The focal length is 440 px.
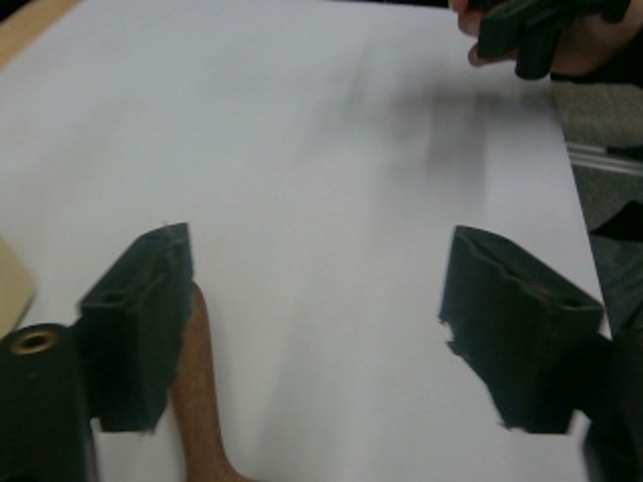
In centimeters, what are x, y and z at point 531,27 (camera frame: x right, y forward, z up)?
(10.7, 23.4, 11.0)

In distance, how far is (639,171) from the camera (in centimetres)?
121.2

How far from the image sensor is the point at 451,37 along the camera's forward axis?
444mm

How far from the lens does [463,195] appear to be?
306 millimetres

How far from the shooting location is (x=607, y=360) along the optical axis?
0.070 m

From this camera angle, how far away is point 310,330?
0.236 m

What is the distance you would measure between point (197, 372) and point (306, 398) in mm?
54

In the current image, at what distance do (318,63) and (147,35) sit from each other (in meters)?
0.184

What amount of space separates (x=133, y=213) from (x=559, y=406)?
269 millimetres

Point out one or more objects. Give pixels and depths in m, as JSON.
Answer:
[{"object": "handle", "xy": [199, 402], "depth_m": 0.193}]

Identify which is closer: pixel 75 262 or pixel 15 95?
pixel 75 262

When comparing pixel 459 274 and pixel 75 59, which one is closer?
pixel 459 274

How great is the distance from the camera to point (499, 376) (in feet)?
0.272

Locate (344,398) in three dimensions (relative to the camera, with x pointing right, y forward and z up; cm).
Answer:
(1.1, 21.4, -7.7)

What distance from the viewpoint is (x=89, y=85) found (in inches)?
14.72

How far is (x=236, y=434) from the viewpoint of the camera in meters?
0.200

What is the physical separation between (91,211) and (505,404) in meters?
0.279

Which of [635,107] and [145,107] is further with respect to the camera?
[635,107]
